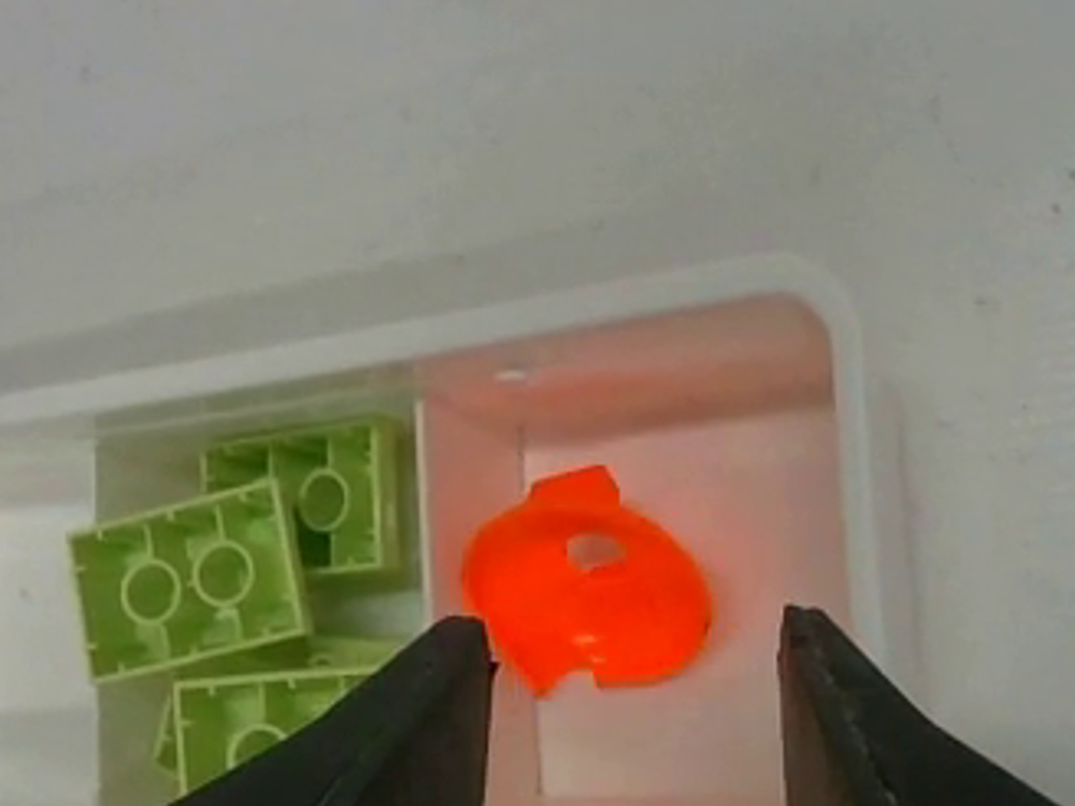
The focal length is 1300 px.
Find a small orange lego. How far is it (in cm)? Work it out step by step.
Position in the image: (581, 588)
Edge pixels: (515, 509), (659, 679)
Apparent span = √((659 − 515)² + (679 − 509)²) = 223 px
Physical span ≈ 4.3 cm
Depth = focal length × physical span ÷ apparent span = 1300 × 4.3 ÷ 223 = 25.1 cm
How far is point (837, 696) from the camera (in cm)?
11.2
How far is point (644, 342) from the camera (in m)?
0.22
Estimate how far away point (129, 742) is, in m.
0.28
